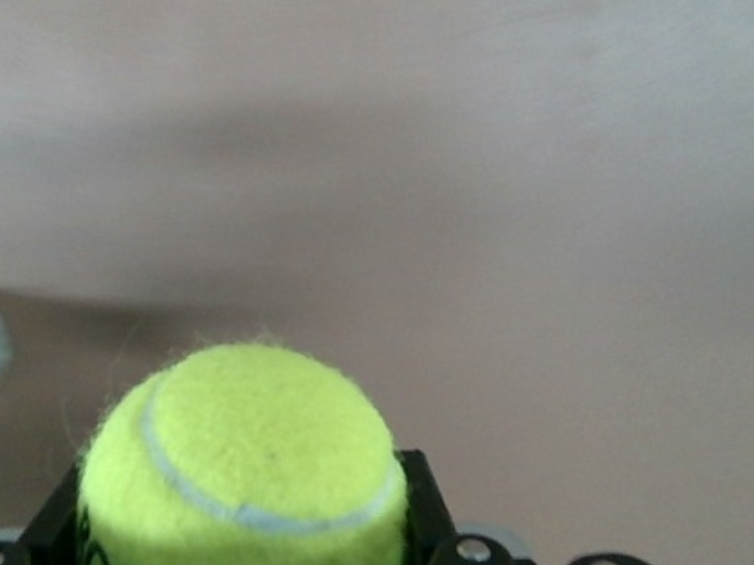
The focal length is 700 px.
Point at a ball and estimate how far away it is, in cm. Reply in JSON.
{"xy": [242, 509], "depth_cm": 10.5}
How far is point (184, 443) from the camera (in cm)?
11.5
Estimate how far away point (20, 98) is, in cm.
41.4
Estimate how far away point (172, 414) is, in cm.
12.0
